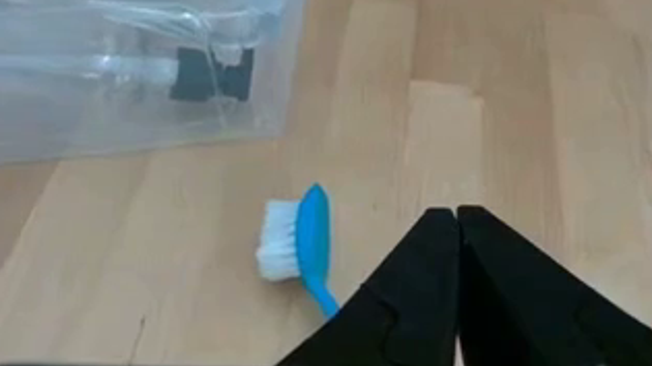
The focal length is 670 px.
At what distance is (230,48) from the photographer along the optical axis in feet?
1.118

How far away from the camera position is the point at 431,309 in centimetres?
7.1

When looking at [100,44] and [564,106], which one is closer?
[100,44]

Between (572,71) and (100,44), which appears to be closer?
(100,44)

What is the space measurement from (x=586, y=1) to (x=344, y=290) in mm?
323

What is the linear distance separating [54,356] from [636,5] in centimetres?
47.1

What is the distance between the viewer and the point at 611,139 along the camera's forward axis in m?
0.422

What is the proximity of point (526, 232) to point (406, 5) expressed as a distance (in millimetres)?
203

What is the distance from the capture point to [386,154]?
0.402 m

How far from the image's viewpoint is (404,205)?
381 mm

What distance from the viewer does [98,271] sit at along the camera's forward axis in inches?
13.58

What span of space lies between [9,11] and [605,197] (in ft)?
1.094

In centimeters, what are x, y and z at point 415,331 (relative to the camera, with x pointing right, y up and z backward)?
(0.9, -1.4, -6.6)

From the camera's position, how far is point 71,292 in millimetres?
337

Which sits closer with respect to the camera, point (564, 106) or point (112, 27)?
point (112, 27)

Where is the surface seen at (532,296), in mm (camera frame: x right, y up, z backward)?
(23, -12, -74)

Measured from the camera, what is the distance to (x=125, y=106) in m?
0.365

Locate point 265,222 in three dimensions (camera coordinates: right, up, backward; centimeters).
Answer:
(-2.9, -1.9, -34.4)

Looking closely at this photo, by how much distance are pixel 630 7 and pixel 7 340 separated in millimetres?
478

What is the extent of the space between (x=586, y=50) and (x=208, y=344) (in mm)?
333

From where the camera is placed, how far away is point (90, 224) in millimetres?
361
